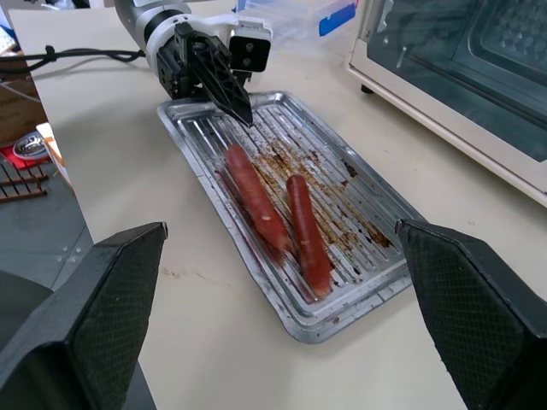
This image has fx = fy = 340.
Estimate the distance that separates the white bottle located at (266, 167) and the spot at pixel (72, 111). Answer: I can't find the white bottle in this picture.
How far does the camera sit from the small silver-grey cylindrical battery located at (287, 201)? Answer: I don't see any small silver-grey cylindrical battery in this image.
Say the depth of the spot at pixel (85, 164). Answer: Roughly 0.296 m.
Between the spot at pixel (373, 332) and the spot at pixel (526, 156), which is further from where the shot was taken? Answer: The spot at pixel (526, 156) lies farther out.
